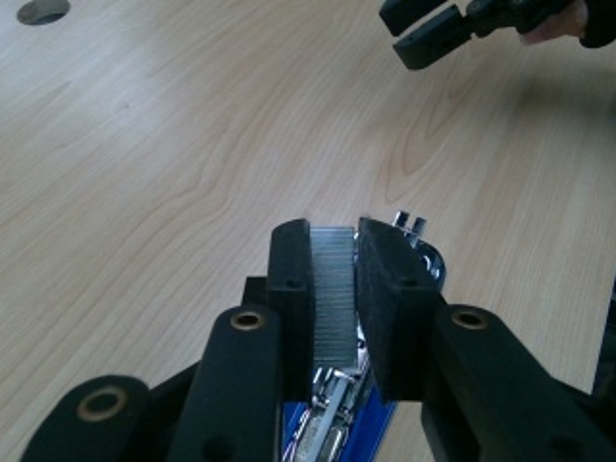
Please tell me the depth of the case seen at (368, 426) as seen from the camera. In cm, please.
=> 18.9
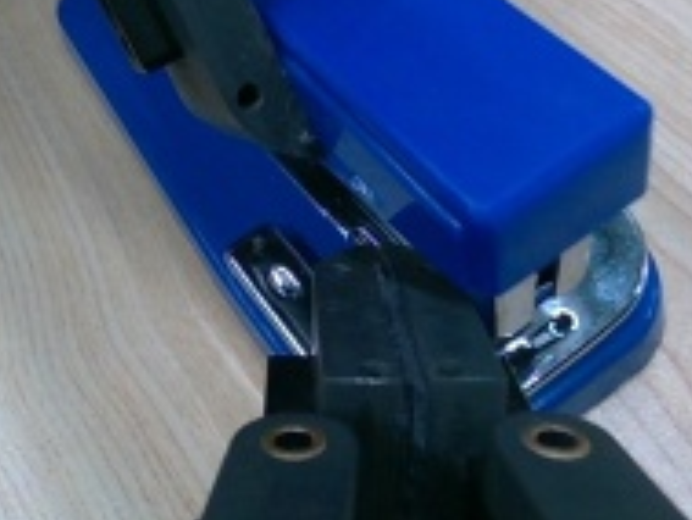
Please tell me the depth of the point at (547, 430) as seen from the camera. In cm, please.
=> 6.8
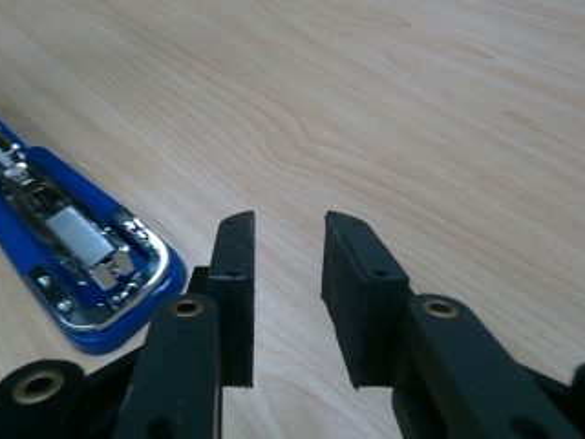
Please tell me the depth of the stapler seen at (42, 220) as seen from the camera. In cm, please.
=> 16.1
